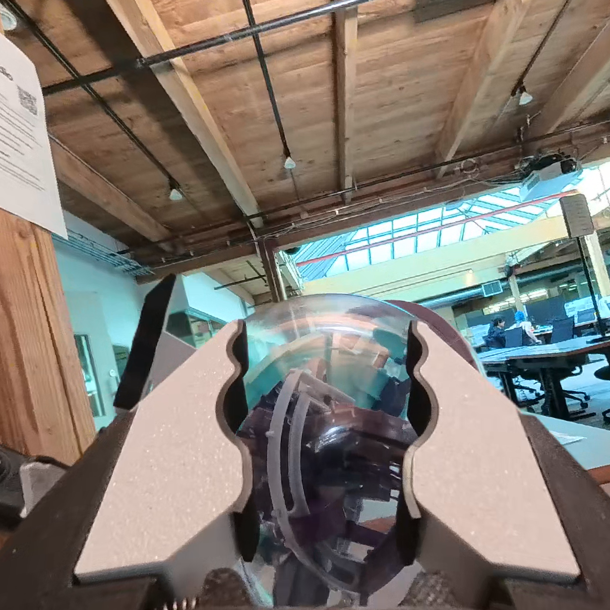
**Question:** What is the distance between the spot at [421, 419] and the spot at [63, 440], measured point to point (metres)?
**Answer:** About 0.86m, straight-line.

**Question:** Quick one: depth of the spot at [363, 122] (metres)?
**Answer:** It's roughly 4.49m from the lens.

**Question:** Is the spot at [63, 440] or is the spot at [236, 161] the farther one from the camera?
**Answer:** My answer is the spot at [236, 161].

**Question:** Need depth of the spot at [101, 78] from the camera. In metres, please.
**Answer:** Around 2.63m.

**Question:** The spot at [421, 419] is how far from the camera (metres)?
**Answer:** It's about 0.10m away.

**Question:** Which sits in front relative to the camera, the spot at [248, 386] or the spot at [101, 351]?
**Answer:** The spot at [248, 386] is nearer the lens.

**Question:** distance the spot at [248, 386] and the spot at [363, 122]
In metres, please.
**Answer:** ~4.77m

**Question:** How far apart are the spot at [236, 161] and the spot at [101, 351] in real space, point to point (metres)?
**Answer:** Roughly 2.41m in a straight line.

